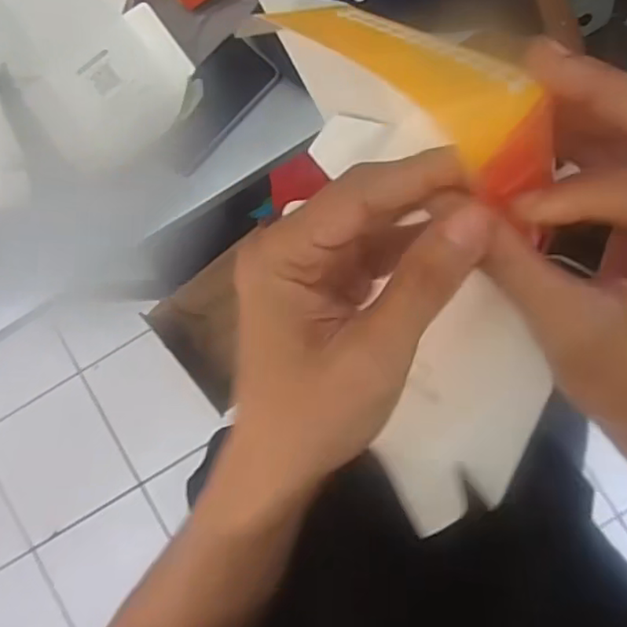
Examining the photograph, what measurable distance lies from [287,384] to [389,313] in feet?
0.143

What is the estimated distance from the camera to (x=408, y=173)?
0.664 ft

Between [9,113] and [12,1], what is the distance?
0.436ft

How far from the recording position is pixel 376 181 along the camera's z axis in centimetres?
20.3

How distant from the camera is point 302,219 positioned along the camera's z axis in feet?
0.692

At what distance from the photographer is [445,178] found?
8.01 inches

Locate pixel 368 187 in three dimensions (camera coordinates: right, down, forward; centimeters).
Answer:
(1.8, -4.3, 20.4)

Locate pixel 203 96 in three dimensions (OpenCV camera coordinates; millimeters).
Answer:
(-117, -230, 615)

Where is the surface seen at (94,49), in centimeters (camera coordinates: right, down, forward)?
(-23.6, -28.5, 61.7)

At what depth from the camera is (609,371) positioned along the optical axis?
0.222 meters

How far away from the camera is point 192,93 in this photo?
0.610 meters

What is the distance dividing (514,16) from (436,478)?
52.6cm

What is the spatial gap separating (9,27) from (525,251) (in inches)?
25.81

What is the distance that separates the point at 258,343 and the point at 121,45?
0.528m

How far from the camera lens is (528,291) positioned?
8.50 inches

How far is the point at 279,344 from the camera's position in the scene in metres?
0.219

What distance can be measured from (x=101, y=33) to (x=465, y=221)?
564 mm

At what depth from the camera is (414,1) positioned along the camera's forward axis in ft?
1.902
